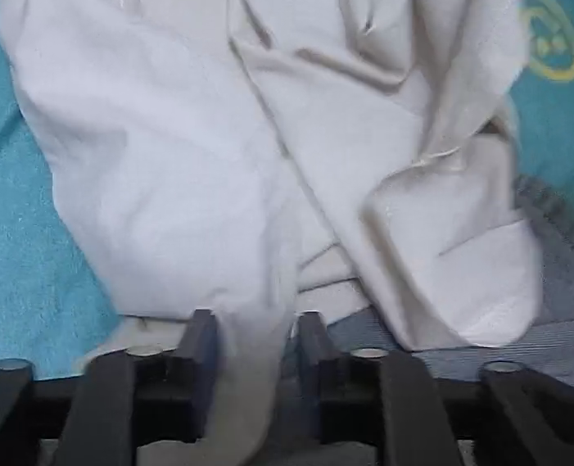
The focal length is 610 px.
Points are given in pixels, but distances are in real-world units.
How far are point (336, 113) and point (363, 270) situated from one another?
0.246ft

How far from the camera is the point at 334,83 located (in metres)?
0.278

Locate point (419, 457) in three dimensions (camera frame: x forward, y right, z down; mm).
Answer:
(73, 17, 29)

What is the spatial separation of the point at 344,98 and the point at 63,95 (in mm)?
125

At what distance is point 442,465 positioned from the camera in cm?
7.1

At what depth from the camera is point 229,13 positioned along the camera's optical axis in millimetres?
301

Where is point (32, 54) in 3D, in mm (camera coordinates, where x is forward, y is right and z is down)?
(234, -107, -74)

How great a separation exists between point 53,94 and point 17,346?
0.105 meters

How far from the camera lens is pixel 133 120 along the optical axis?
0.236m

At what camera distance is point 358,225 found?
253 millimetres

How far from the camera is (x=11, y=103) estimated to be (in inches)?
10.46

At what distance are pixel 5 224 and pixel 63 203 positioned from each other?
0.104ft

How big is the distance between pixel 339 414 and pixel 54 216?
190mm

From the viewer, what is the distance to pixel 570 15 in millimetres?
392

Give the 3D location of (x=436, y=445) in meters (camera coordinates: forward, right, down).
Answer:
(0.076, 0.020, 0.028)

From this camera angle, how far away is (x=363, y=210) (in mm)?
253

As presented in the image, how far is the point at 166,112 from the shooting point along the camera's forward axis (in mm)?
241
